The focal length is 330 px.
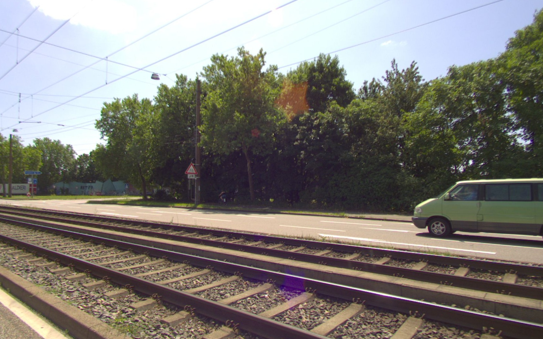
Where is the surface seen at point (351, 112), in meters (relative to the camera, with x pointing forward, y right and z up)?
(25.87, 6.01, 4.18)

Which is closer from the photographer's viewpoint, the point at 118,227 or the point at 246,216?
the point at 118,227

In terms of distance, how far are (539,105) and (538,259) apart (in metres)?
15.5

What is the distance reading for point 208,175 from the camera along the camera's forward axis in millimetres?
41726

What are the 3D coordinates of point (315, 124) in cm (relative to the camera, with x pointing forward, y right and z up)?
(2681, 343, 342)

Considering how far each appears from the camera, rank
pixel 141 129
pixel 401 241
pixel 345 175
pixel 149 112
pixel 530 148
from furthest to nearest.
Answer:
pixel 149 112 → pixel 141 129 → pixel 345 175 → pixel 530 148 → pixel 401 241

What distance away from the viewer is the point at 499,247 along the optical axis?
9072 mm

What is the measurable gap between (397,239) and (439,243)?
3.69 ft

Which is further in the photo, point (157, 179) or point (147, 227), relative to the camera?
point (157, 179)

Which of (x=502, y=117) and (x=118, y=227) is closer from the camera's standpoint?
(x=118, y=227)

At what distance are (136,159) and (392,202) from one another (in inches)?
1393

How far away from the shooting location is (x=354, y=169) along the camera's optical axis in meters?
24.8

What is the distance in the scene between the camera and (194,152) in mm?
36906

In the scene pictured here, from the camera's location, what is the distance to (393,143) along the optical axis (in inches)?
1021

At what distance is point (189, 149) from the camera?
1498 inches

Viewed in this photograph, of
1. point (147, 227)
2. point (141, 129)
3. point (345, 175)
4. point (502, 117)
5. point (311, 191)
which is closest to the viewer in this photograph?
point (147, 227)

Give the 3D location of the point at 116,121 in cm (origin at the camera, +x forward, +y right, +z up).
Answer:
(4664, -2204, 663)

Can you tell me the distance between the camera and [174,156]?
4348 cm

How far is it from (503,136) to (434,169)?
389 centimetres

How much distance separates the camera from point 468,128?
19.8 m

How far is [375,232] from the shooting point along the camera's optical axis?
12.4 meters

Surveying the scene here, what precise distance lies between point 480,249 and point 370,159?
623 inches

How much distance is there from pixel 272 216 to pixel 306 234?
9591 millimetres
